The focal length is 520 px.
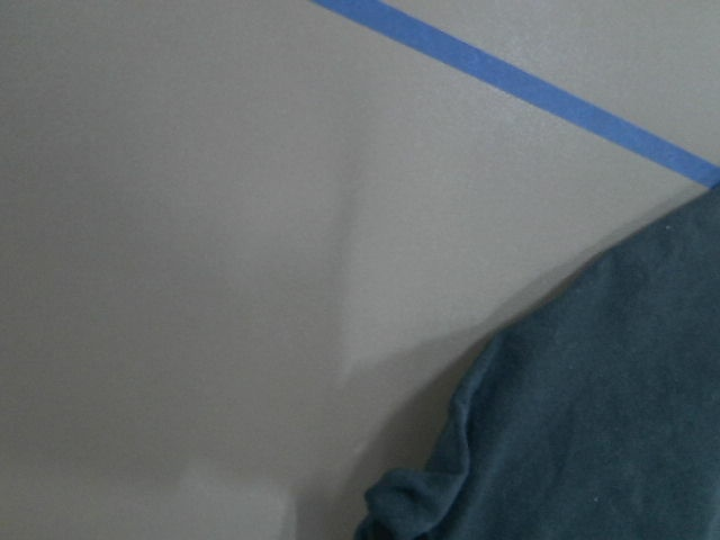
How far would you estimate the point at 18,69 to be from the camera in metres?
0.142

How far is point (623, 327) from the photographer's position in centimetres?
19.6

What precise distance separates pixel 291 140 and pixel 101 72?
0.184 ft

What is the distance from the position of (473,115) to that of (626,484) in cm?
14.6

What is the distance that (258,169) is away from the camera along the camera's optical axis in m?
0.160

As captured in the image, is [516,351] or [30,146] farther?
[516,351]

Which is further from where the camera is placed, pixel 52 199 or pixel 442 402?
pixel 442 402

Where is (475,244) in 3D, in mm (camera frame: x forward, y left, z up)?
(181, -40, 10)

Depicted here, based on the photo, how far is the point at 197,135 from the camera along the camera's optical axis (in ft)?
0.509

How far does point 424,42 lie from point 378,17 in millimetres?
17

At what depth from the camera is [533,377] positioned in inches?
7.24

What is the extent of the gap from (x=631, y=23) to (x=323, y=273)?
0.153m

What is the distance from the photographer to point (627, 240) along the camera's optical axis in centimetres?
19.5

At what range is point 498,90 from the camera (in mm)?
183

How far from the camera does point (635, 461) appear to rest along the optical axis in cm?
19.5

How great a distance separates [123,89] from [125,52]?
1.1cm

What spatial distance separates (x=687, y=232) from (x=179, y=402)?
195mm

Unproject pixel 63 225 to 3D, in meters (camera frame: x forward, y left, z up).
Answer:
(0.145, 0.083, 0.013)

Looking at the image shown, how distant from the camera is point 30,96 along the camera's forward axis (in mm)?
143

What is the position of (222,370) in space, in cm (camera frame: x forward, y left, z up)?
(15.8, 4.2, -2.9)

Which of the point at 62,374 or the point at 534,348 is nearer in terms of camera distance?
the point at 62,374
